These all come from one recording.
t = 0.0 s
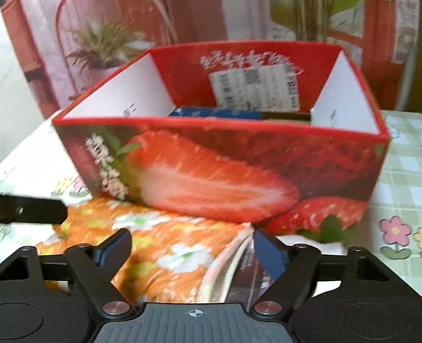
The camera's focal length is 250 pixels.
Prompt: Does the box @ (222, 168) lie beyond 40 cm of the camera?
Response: no

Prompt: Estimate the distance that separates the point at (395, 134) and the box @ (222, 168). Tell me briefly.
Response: It's about 33.4 cm.

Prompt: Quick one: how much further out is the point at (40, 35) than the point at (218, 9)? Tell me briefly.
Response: About 17.1 cm.

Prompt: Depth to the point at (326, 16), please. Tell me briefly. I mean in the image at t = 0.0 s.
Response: 39.9 cm, roughly.

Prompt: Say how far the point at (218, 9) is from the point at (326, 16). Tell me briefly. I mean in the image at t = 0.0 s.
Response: The distance is about 21.8 cm.

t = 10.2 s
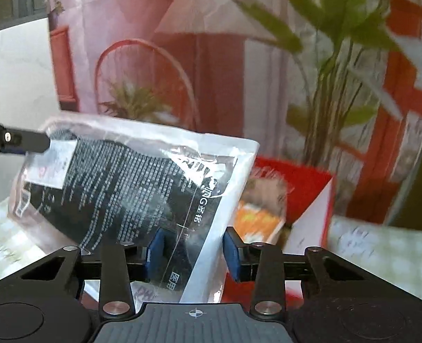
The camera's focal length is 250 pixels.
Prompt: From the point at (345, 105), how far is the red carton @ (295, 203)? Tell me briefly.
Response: About 22.7 cm, straight-line.

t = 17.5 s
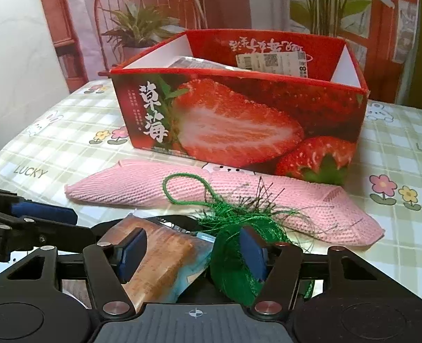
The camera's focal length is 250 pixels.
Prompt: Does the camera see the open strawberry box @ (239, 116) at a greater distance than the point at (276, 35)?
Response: no

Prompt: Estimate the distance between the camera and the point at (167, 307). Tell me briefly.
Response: I'd estimate 5.7 cm.

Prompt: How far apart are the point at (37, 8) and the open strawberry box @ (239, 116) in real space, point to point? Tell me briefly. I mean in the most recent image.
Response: Approximately 118.4 cm.

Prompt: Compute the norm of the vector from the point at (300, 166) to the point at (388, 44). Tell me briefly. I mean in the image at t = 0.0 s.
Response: They're about 41.3 cm apart.

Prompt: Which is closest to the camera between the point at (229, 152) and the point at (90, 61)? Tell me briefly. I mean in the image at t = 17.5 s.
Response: Should be the point at (229, 152).

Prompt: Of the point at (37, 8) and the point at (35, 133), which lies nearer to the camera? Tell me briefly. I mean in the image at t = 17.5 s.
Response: The point at (35, 133) is in front.

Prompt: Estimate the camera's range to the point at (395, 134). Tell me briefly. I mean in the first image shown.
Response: 34.2 cm, roughly.

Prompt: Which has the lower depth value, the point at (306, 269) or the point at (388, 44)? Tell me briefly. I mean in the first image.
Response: The point at (306, 269).

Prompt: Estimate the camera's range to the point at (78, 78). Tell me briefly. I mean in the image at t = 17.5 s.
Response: Somewhere near 92.7 cm.

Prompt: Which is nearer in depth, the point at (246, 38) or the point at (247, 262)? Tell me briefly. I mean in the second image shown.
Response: Closer: the point at (247, 262)

